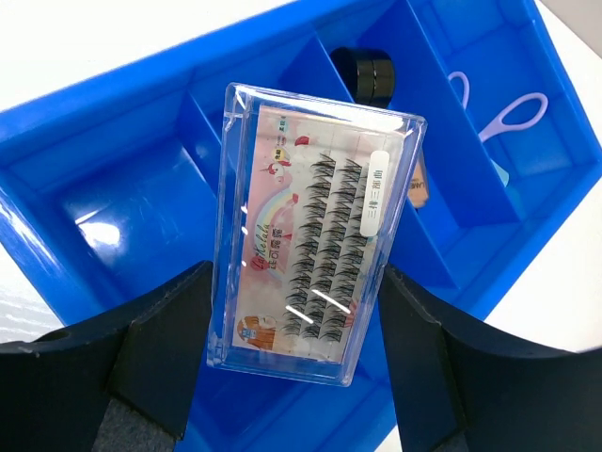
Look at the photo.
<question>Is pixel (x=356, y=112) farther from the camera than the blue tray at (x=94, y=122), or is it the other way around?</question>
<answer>the blue tray at (x=94, y=122)</answer>
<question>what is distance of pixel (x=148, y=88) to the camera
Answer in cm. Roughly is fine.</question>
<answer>approximately 15 cm</answer>
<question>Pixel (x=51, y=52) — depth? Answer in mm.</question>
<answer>approximately 203 mm</answer>
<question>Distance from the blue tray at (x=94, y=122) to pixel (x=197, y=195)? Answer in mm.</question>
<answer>approximately 84 mm</answer>
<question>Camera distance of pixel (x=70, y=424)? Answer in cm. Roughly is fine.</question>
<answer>approximately 6 cm</answer>
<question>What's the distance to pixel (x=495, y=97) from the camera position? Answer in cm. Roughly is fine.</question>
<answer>approximately 32 cm</answer>
